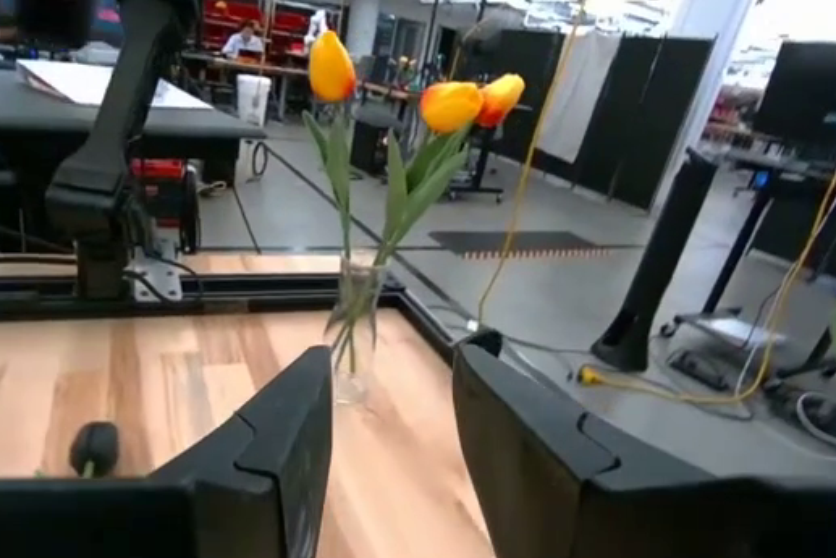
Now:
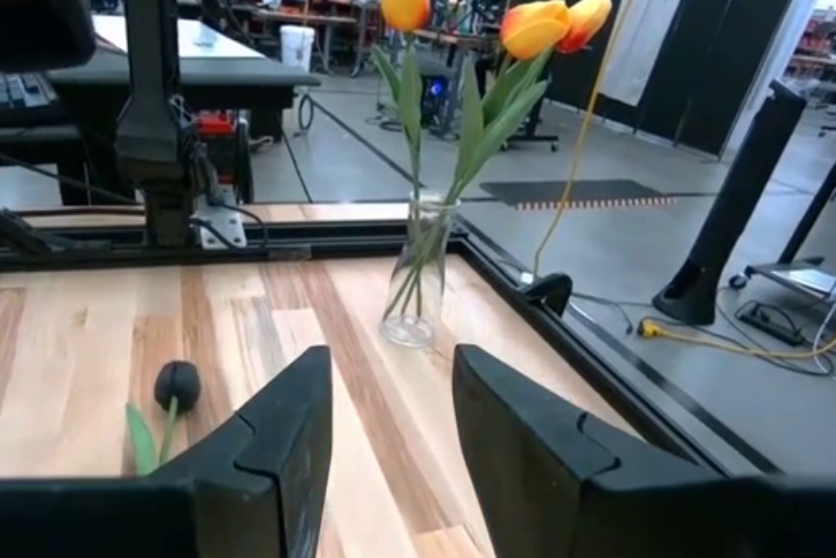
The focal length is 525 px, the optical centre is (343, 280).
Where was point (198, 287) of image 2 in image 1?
[128, 341]
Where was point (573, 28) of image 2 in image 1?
[487, 106]
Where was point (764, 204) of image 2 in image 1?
[687, 257]
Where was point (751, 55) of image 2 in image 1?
[671, 122]
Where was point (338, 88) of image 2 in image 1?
[293, 136]
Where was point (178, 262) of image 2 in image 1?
[109, 315]
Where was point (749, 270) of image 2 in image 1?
[677, 319]
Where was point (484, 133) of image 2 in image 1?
[408, 198]
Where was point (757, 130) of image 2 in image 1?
[677, 190]
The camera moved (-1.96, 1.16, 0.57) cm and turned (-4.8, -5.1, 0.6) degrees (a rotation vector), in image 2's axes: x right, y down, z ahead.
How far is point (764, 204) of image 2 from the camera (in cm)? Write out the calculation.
Same point in image 1: (687, 257)
Lens distortion: small
Without the rotation = (687, 257) rotated by (4.8, 5.1, -0.6) degrees = (761, 205)
Shift in x = 761 - 764 = -3 px, too small to triangulate
Depth ≈ 367.0 cm
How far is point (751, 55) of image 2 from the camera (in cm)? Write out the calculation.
Same point in image 1: (671, 122)
Lens distortion: small
Without the rotation = (671, 122) rotated by (4.8, 5.1, -0.6) degrees = (750, 57)
Shift in y = 57 - 55 = 2 px, too small to triangulate
Depth ≈ 452.5 cm
